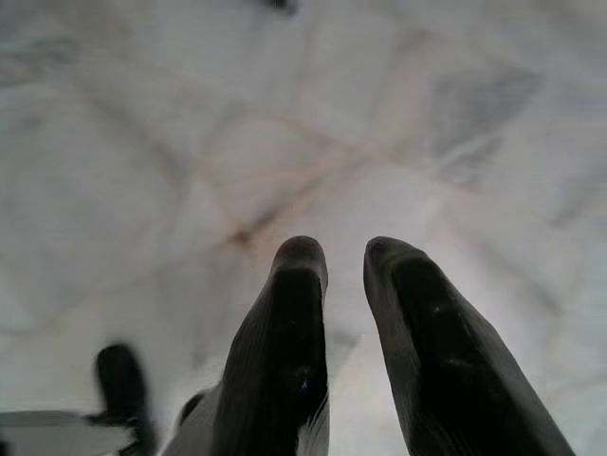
Operator: Which of these two is further from the camera: the spot at pixel column 228, row 278, the spot at pixel column 89, row 60?
Robot: the spot at pixel column 89, row 60
Operator: Estimate the camera's range to the spot at pixel column 337, row 95.
Robot: 751 millimetres
Operator: Is the separation between the spot at pixel column 124, row 66 and the camera under 400 millimetres? Write 1 for yes and 0 for no.
Robot: 0
Operator: Say the depth of the spot at pixel column 454, row 143.
Robot: 720 millimetres
Operator: What depth would a depth sensor at the camera report for the spot at pixel column 174, row 18?
Robot: 813 millimetres
Operator: What distance separates the spot at pixel column 269, row 111 from the camera?
Robot: 753 millimetres
Operator: Roughly how far is the spot at pixel column 228, row 278 from the spot at pixel column 89, row 60 in the actual scene?
Robot: 573 millimetres
Operator: How far off is the spot at pixel column 454, row 143 from the spot at pixel column 337, row 95?
Robot: 244 millimetres
